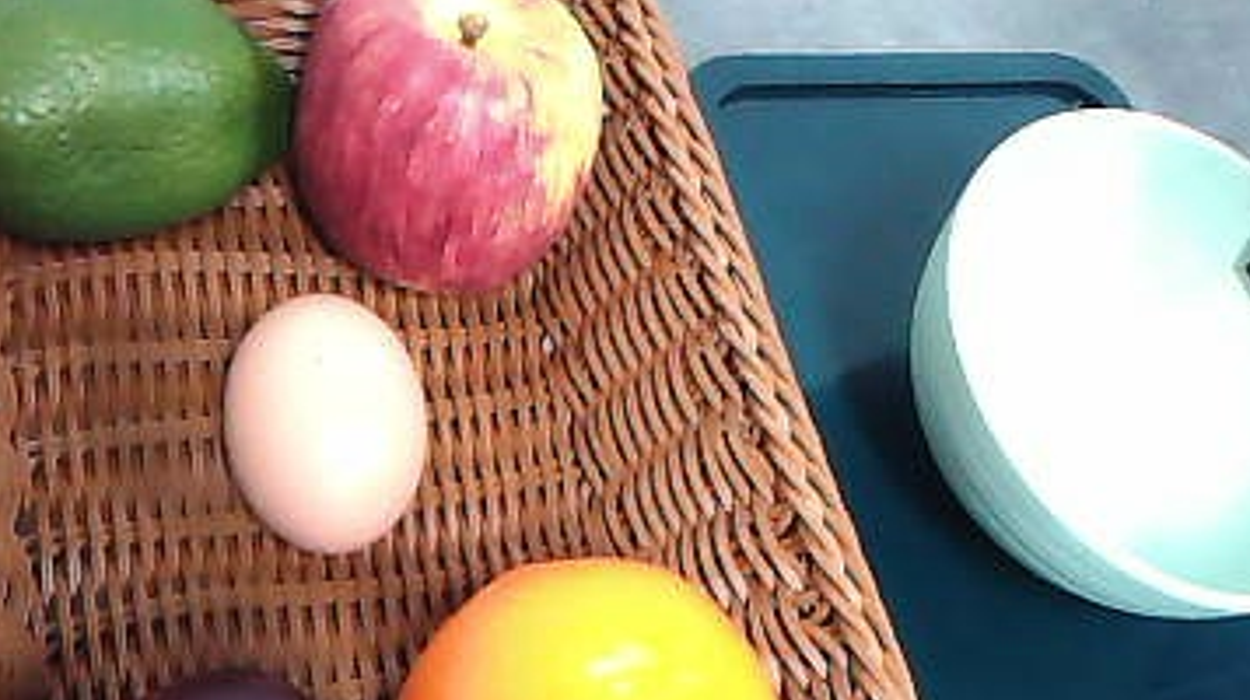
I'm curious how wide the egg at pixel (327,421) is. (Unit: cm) about 4.3 cm
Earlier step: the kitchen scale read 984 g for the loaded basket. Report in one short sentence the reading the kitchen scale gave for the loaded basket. The kitchen scale read 984 g.
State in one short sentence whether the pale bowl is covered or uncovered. The pale bowl is uncovered.
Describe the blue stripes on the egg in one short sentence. The egg has no blue stripes; it is a plain pale pinkish colour.
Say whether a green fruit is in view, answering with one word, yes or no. Yes
